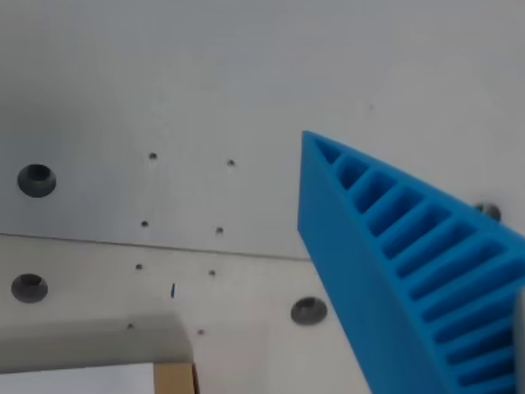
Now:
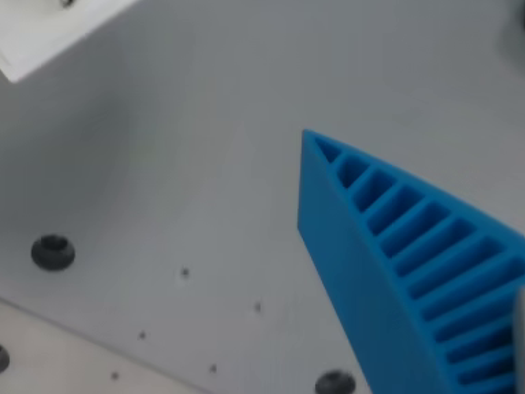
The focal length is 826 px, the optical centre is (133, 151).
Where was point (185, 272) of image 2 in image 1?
[154, 155]
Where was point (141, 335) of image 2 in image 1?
[144, 224]
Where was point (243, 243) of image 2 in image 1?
[189, 112]
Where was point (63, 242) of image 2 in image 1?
[45, 170]
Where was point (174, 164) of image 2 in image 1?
[97, 66]
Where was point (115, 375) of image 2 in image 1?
[139, 266]
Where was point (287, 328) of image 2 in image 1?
[264, 172]
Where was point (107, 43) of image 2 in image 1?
out of view
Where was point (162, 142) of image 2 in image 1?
[78, 51]
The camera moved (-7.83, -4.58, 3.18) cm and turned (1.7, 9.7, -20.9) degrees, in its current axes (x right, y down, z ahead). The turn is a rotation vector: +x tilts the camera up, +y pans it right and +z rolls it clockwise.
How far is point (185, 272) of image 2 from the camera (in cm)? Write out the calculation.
Match in image 1: (154, 155)
Lens distortion: small
Corrected for the turn = (154, 155) rotated by (-1.7, -9.7, 20.9) degrees = (9, 161)
Disparity in x = 9 - 185 = -176 px
Pixels from centre = 9 - 133 = -124 px
Depth = (focal length · move right - pixels from centre · move ahead) / disparity = (826 · (-7.83) - (-124) · 3.18) / (-176) = (-6467.58 - (-394.32)) / (-176) = -6073.26 / (-176) = 34.5 cm
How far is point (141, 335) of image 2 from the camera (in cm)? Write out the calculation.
Match in image 1: (144, 224)
Lens distortion: small
Corrected for the turn = (144, 224) rotated by (-1.7, -9.7, 20.9) degrees = (-26, 223)
Disparity in x = -26 - 141 = -167 px
Pixels from centre = -26 - 133 = -159 px
Depth = (focal length · move right - pixels from centre · move ahead) / disparity = (826 · (-7.83) - (-159) · 3.18) / (-167) = (-6467.58 - (-505.62)) / (-167) = -5961.96 / (-167) = 35.7 cm
